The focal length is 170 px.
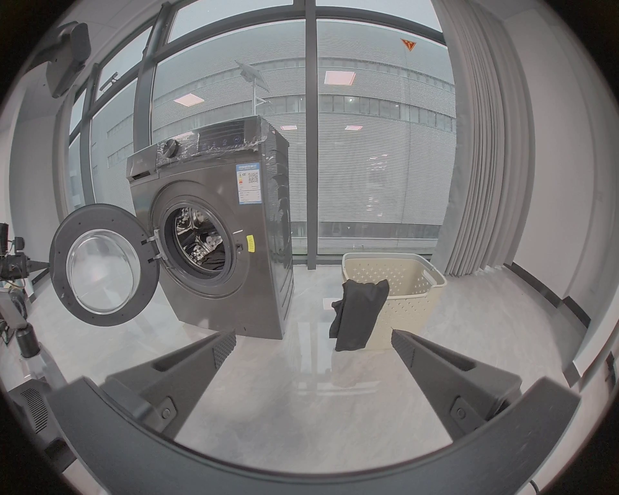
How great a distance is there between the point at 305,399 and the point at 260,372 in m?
0.20

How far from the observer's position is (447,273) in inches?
42.42

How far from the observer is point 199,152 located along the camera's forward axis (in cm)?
37.9

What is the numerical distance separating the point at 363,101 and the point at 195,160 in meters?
1.09

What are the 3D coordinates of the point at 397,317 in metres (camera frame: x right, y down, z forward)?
(0.316, 0.256, 0.535)

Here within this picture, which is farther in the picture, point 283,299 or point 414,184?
point 414,184

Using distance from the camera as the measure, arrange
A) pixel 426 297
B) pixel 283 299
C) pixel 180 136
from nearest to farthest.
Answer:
1. pixel 180 136
2. pixel 426 297
3. pixel 283 299

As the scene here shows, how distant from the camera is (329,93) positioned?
33.67 inches

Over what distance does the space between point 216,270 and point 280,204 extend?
0.39m

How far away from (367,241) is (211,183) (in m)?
1.16

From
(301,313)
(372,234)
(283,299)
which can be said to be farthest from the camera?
(372,234)

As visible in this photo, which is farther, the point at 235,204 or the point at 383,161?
the point at 383,161

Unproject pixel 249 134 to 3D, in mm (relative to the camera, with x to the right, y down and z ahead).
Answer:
(-153, -285, 364)

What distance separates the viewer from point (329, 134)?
984 mm

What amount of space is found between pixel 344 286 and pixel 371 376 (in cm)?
39.2

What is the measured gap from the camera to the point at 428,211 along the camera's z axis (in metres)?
1.15

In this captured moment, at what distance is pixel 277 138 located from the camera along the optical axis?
51.9cm

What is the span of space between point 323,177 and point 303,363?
1.09m

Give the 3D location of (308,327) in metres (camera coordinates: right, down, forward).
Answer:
(-0.006, 0.393, 0.763)

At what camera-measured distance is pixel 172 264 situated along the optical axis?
1.857 ft

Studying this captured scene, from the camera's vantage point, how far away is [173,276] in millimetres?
591

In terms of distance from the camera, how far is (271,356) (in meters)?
0.62

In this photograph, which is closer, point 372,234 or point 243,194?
point 243,194
